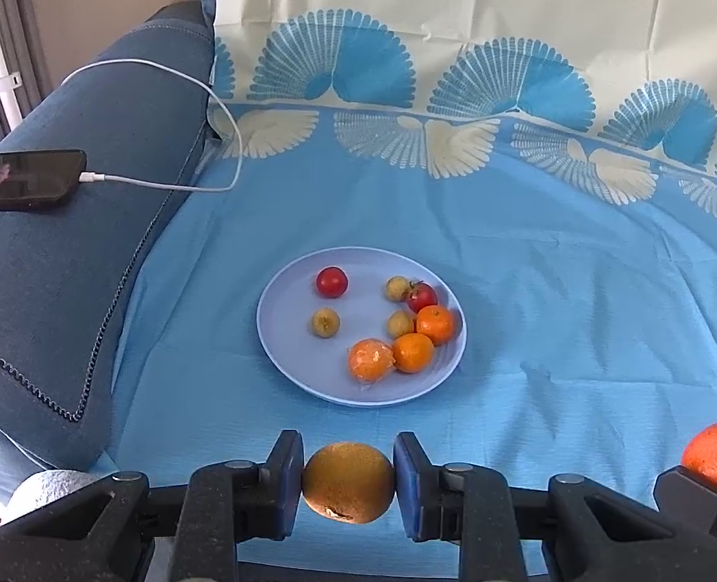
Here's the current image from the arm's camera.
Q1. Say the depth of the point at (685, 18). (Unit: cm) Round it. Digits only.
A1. 64

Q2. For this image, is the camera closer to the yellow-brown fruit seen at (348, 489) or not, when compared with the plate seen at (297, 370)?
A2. Yep

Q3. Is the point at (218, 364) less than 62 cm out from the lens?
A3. Yep

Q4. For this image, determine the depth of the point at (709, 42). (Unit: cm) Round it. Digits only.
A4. 65

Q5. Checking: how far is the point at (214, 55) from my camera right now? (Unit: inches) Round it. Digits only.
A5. 28

